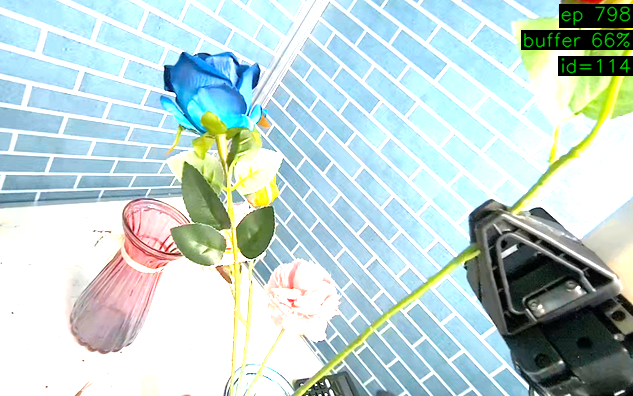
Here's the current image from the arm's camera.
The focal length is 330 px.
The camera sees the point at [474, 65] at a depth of 68.3 cm.
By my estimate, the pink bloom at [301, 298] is 29.8 cm from the camera.
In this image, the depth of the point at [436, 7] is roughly 70.4 cm.
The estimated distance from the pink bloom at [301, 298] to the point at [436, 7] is 65.1 cm.
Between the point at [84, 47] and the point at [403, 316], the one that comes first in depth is the point at [84, 47].
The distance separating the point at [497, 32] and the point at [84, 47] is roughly 71.4 cm.
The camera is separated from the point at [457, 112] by 69.8 cm.
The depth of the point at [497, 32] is 66.7 cm.
